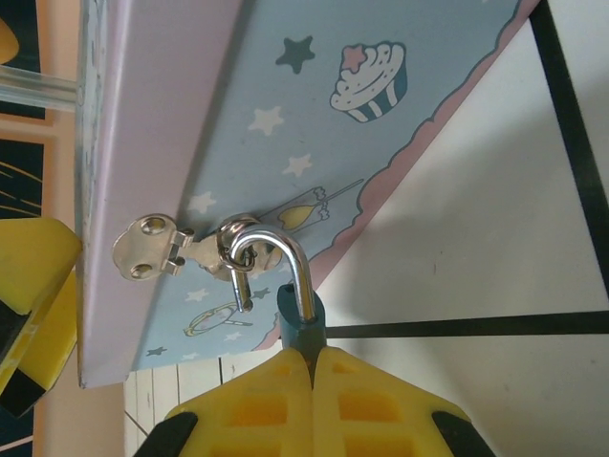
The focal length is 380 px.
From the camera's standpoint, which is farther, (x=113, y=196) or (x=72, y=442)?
(x=72, y=442)

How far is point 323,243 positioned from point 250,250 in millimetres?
29

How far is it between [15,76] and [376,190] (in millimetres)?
737

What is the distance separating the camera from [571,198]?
0.233ft

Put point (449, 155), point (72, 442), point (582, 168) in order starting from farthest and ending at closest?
point (72, 442) > point (449, 155) > point (582, 168)

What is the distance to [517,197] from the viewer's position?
7.9 centimetres

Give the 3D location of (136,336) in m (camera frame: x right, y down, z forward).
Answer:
(-0.052, 0.033, 0.115)

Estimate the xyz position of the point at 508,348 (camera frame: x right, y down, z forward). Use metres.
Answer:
(0.044, 0.026, 0.080)

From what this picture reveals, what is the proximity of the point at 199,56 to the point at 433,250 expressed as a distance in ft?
0.231

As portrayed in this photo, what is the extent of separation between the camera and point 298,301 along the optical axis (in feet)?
0.307

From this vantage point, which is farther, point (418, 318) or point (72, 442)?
point (72, 442)

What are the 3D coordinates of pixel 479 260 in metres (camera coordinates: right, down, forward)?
(0.040, 0.007, 0.086)

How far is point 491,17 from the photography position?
2.98 inches

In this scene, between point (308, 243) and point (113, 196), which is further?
point (308, 243)

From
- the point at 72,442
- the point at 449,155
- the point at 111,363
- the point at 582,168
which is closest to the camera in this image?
the point at 582,168

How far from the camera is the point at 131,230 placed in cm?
8.3

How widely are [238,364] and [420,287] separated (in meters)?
0.132

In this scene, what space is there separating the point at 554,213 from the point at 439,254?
0.028 meters

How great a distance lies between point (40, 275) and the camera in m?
0.112

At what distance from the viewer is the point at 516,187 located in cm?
8.0

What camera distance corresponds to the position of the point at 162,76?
6.2 centimetres

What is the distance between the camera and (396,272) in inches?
4.24

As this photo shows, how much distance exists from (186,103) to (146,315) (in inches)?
2.70
